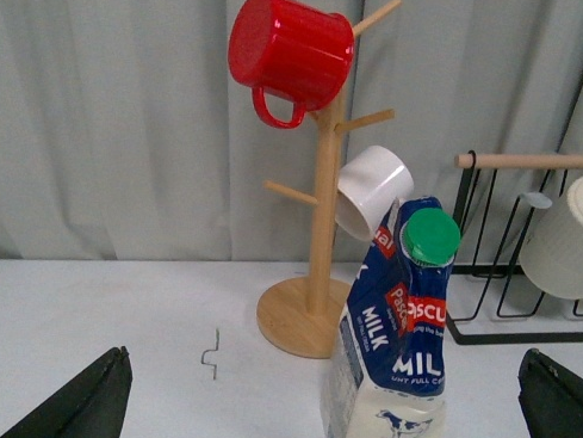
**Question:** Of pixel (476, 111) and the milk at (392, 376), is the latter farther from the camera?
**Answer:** No.

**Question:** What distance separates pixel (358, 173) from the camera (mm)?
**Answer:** 447 mm.

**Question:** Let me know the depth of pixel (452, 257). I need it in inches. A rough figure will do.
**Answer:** 10 in.

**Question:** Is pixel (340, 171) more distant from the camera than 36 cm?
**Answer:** Yes.

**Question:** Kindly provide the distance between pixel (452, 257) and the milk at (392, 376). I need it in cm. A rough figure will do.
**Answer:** 8 cm.

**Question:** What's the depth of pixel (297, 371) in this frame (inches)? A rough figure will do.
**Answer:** 17 in.

